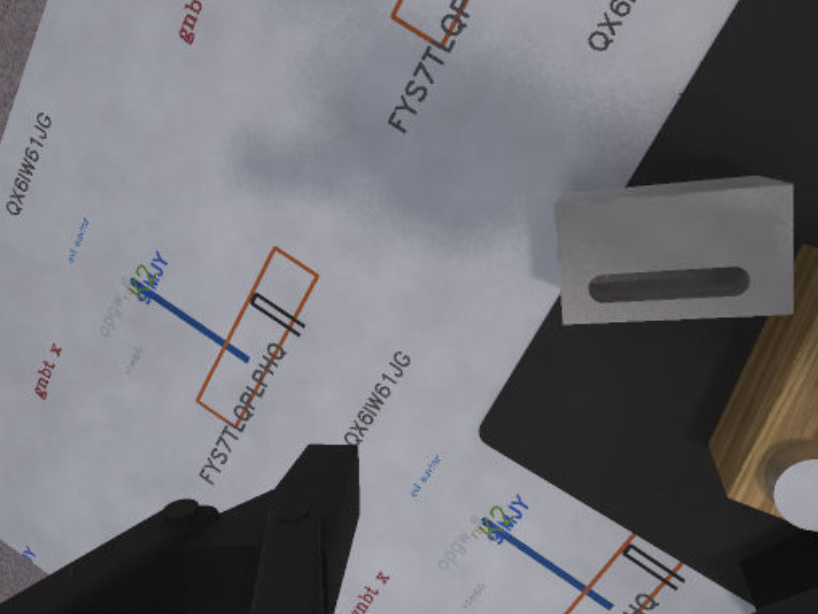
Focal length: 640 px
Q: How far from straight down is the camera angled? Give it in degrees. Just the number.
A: 22
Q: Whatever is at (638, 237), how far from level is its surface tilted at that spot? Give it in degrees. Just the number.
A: 0
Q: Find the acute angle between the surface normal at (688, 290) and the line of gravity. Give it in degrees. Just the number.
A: 87
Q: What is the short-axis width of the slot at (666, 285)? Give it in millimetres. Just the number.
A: 12
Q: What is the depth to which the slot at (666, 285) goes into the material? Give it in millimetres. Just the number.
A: 23
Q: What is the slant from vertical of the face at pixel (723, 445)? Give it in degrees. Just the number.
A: 0
